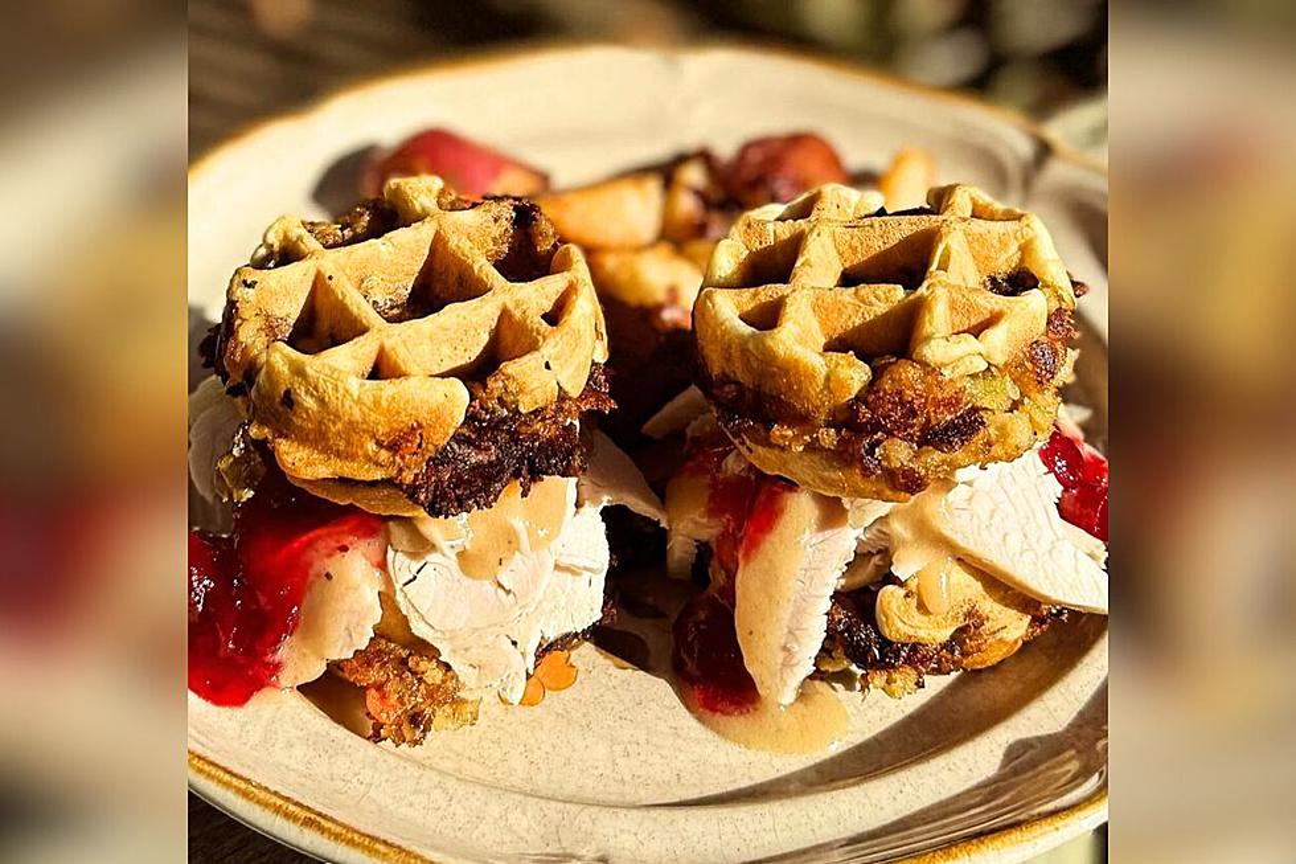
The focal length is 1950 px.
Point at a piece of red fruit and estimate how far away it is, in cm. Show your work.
Pixel: (455, 166)
Opposite edges: (374, 160), (548, 177)
Size in pixels = sqrt((548 - 374)^2 + (177 - 160)^2) = 175 px
Actual size: about 4.3 cm
Distance from the camera = focal length * actual size / size in pixels = 1950 * 4.3 / 175 = 47.9 cm
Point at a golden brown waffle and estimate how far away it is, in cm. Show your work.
Pixel: (405, 338)
Opposite edges: (249, 396), (587, 269)
Size in pixels = sqrt((587 - 249)^2 + (396 - 269)^2) = 361 px
Actual size: about 6.2 cm
Distance from the camera = focal length * actual size / size in pixels = 1950 * 6.2 / 361 = 33.5 cm
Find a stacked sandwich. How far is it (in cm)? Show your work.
Pixel: (404, 458)
Opposite edges: (376, 736), (451, 192)
Size in pixels = sqrt((451 - 376)^2 + (736 - 192)^2) = 549 px
Actual size: about 9.7 cm
Distance from the camera = focal length * actual size / size in pixels = 1950 * 9.7 / 549 = 34.5 cm
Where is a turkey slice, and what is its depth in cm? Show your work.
Pixel: (504, 597)
Opposite edges: (414, 631), (607, 549)
Size in pixels = sqrt((607 - 414)^2 + (631 - 549)^2) = 210 px
Actual size: about 3.8 cm
Distance from the camera = focal length * actual size / size in pixels = 1950 * 3.8 / 210 = 35.3 cm
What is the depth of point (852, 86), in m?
0.510
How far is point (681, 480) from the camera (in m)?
0.373
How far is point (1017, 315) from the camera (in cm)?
32.9
